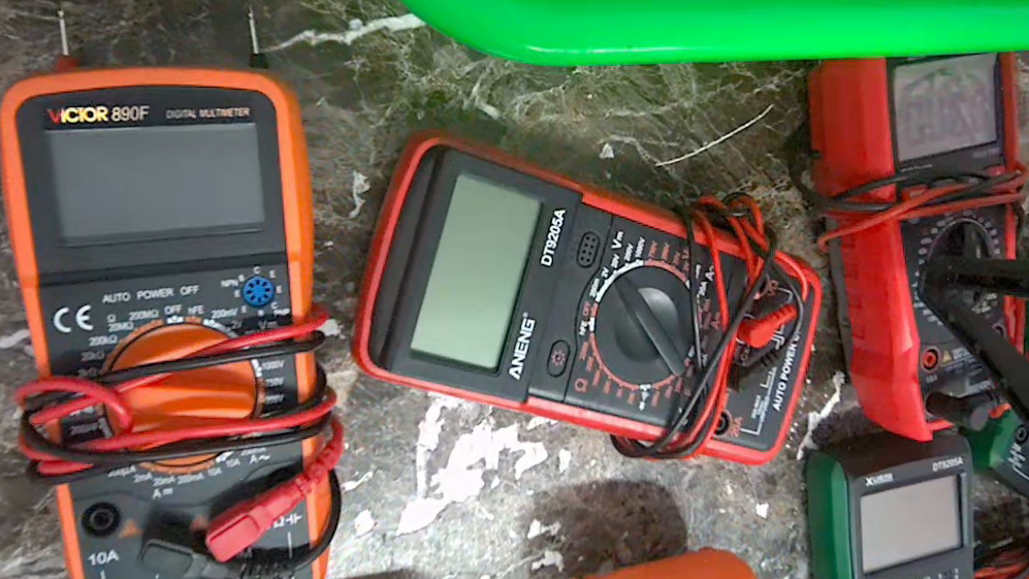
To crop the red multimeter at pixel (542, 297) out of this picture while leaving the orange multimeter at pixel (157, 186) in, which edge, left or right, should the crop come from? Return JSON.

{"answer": "right"}

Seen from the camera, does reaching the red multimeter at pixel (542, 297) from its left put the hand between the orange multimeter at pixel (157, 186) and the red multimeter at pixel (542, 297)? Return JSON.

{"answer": "yes"}

